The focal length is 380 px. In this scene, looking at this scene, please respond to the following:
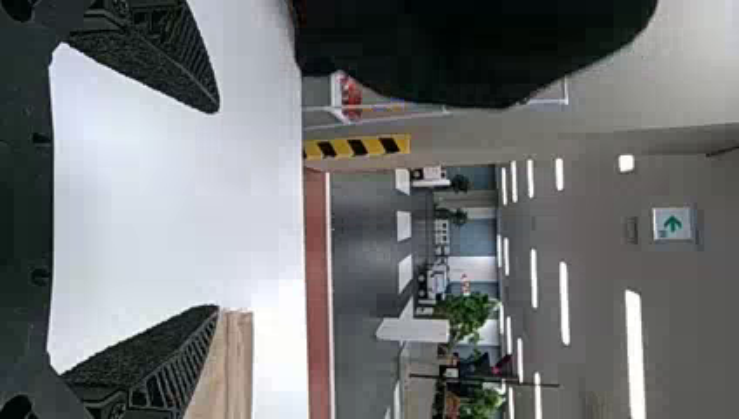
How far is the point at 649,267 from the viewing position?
10.818 feet

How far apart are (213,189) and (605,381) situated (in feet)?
17.676

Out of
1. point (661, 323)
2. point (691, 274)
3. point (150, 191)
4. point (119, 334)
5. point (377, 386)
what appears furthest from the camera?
point (377, 386)

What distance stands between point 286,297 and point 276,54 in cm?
35.3

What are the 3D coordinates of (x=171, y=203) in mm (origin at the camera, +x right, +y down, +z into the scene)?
(-178, -4, 337)

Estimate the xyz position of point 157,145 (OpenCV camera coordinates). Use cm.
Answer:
(-18.2, -5.3, 32.3)

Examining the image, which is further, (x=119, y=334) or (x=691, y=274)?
(x=691, y=274)

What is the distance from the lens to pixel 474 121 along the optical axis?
6.721 feet

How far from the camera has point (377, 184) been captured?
520.4 centimetres

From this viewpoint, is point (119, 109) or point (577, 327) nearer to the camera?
point (119, 109)

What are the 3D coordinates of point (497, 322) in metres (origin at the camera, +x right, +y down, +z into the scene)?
(3.473, 3.097, 10.221)

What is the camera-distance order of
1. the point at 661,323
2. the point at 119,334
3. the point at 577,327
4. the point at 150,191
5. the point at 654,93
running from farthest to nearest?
1. the point at 577,327
2. the point at 661,323
3. the point at 654,93
4. the point at 150,191
5. the point at 119,334

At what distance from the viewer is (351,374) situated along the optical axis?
3711mm

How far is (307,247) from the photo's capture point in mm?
2736

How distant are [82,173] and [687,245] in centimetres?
353.7

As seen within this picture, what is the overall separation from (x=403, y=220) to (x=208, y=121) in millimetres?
7043

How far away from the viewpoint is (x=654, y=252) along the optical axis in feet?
10.488

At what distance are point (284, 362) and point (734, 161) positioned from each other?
291.6 centimetres

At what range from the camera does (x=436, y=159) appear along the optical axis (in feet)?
8.351

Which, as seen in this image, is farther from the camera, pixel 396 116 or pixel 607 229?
pixel 607 229

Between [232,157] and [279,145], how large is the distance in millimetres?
123

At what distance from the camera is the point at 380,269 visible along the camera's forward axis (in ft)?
17.220

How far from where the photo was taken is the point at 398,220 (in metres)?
6.803
